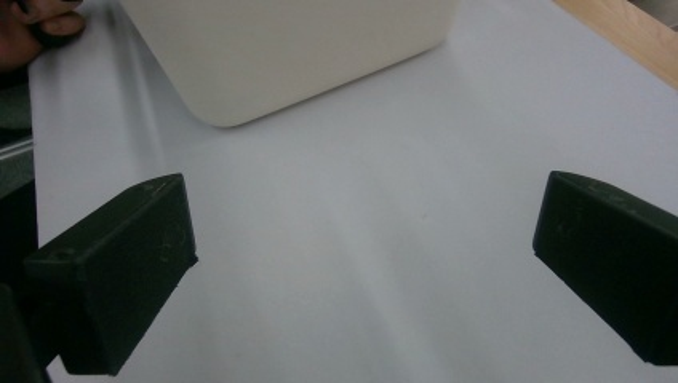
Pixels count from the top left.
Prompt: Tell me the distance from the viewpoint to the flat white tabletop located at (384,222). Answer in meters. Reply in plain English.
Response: That's 0.238 m.

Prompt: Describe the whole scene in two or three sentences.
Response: Two dark gripper fingers are spread apart over a smooth white surface. The rounded corner of a cream-colored object, perhaps a bin or box, shows at the top. A strip of light wood is visible in the upper right corner, and part of what looks like a hand is in the upper left.

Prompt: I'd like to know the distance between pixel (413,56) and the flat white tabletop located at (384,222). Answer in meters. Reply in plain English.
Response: It comes to 0.165 m.

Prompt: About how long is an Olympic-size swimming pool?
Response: 50 meters

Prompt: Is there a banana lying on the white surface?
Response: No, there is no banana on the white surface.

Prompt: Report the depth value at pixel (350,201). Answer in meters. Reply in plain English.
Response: 0.247 m.

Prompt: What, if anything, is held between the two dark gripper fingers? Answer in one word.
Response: Nothing

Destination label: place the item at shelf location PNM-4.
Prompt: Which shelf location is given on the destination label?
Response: The shelf location given is PNM-4.

